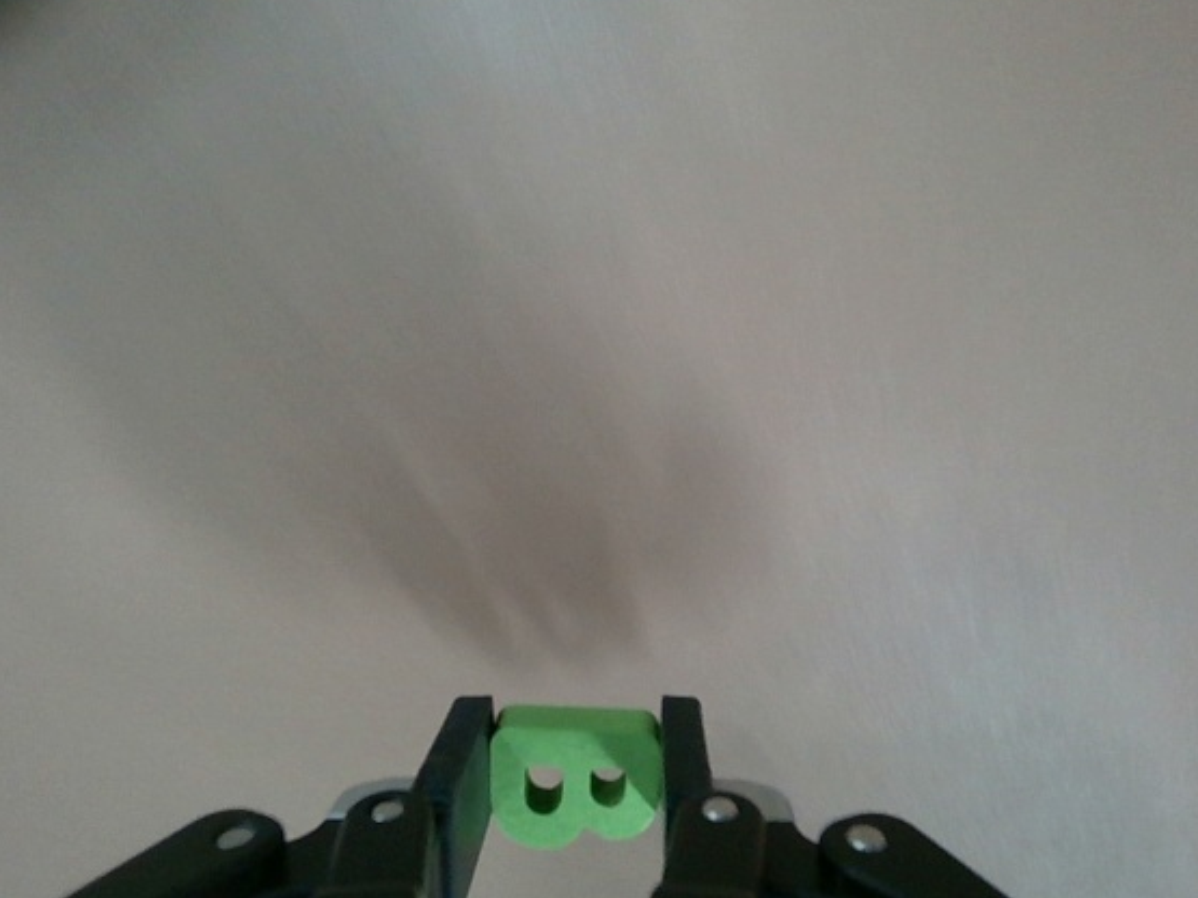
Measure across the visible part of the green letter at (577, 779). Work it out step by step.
Real size ≈ 2.3 cm
Edge pixels: (577, 709), (577, 838)
Size in pixels = 838 - 709 = 129 px
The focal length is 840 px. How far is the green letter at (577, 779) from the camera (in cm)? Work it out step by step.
Depth = focal length · real size / size in pixels = 840 · 2.3 / 129 = 15.0 cm
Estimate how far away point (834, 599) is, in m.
0.19
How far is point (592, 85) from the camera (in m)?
0.18
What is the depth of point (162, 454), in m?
0.19
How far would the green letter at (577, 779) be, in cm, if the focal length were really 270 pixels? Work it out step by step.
Depth = focal length · real size / size in pixels = 270 · 2.3 / 129 = 4.8 cm
